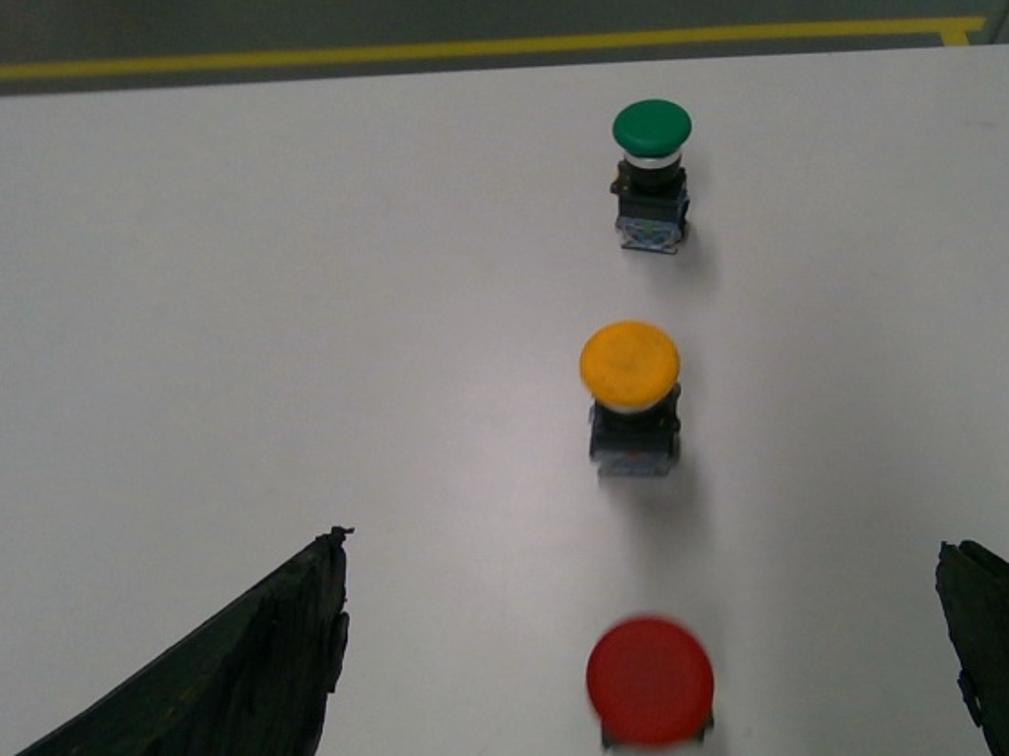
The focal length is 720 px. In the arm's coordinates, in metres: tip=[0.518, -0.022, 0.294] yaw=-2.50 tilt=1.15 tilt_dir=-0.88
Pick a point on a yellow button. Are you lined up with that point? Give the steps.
Yellow button: at (631, 362)
Where the gripper would land if it went straight down: (650, 737)
Offset right in the image ~ 0.000 m
Offset up in the image ~ 0.126 m
Image right, in the arm's axes = (cos(yaw), sin(yaw)) = (cos(-2.50), sin(-2.50)) = (-0.801, -0.598)
Image up, in the arm's axes = (-sin(yaw), cos(yaw)) = (0.598, -0.801)
Move = offset right * image right + offset up * image up = 0.000 * (-0.801, -0.598) + 0.126 * (0.598, -0.801) = (0.075, -0.101) m
New position = tip + move = (0.518, -0.022) + (0.075, -0.101) = (0.593, -0.123) m
Distance to move = sqrt(0.075**2 + (-0.101)**2) = 0.126 m
Lined up (within 0.02 m)? 0.126 >= 0.02, so no
